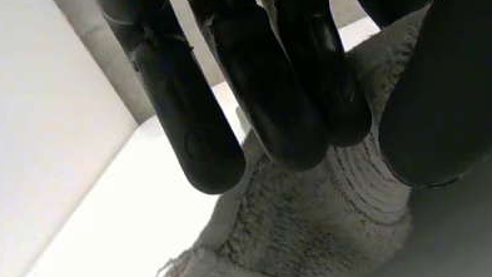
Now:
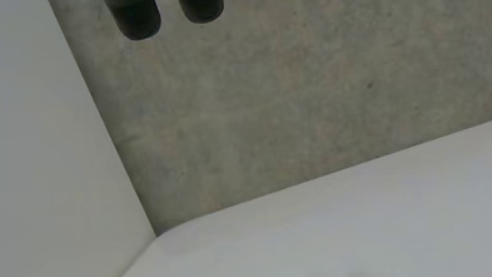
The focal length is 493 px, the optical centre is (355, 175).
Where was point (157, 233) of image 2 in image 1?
[138, 122]
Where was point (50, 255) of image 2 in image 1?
[38, 144]
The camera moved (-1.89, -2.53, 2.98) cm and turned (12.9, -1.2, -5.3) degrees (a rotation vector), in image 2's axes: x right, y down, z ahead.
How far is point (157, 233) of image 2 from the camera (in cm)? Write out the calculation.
In image 1: (138, 122)
Lens distortion: small
Without the rotation = (138, 122) rotated by (-12.9, 1.2, 5.3) degrees = (152, 214)
Shift in y = 214 - 233 = -19 px
Pixels from centre = 214 - 175 = 39 px
Depth = (focal length × move down - pixels from centre × move ahead) / shift = (493 × (-2.53) - 39 × 2.98) / (-19) = (-1247.29 - 116.22) / (-19) = -1363.51 / (-19) = 71.8 cm
